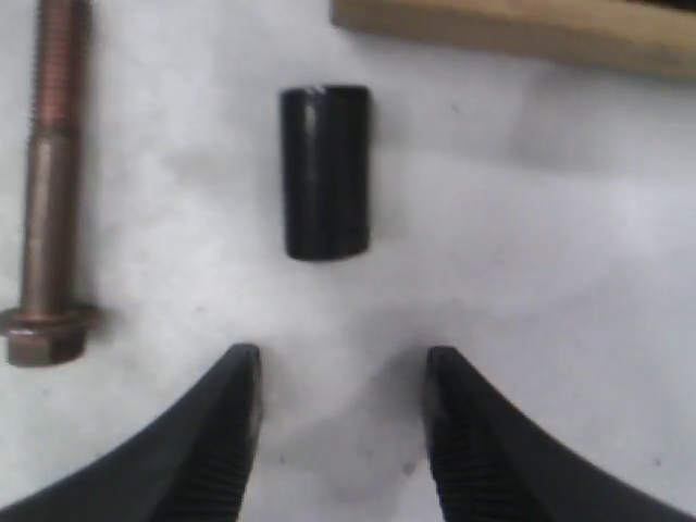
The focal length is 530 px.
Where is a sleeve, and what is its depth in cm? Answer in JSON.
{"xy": [324, 172], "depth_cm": 10.2}
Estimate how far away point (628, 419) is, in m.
0.13
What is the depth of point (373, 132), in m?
0.11
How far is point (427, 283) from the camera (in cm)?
12.2
